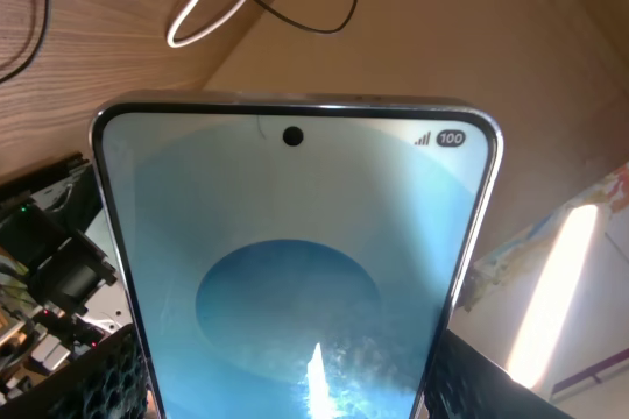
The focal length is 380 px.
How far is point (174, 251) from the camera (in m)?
0.074
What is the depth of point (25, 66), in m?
0.314
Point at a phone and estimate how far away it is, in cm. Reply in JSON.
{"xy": [294, 203], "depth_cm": 6.9}
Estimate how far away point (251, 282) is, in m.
0.077
